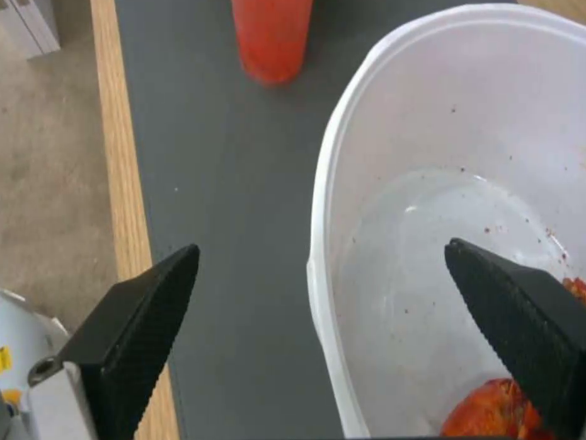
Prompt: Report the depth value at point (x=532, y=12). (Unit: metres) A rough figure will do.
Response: ~0.17m.

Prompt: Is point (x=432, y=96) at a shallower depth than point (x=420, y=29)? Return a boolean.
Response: False

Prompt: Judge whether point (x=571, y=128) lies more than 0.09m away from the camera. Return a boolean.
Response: True

